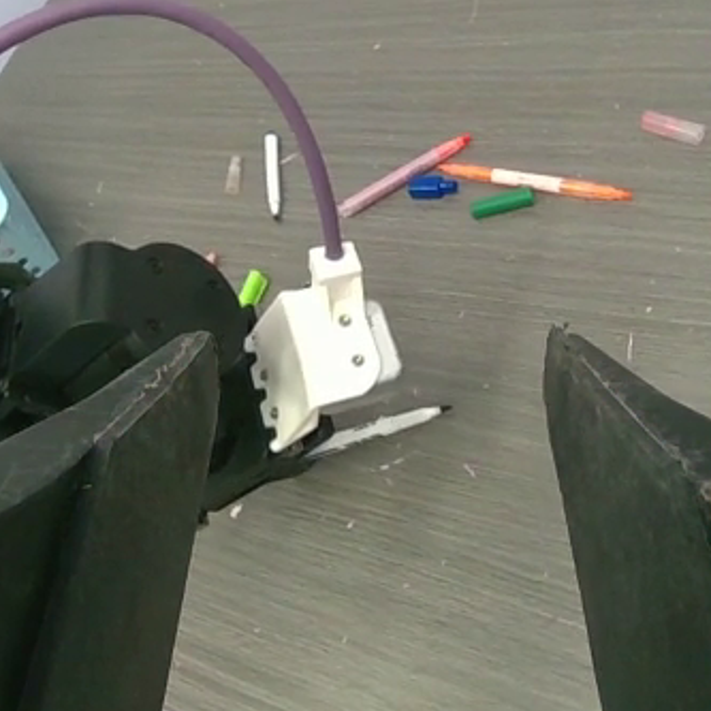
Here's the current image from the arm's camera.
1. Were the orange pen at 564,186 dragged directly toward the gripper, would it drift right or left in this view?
left
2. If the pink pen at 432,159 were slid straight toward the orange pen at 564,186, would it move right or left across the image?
right
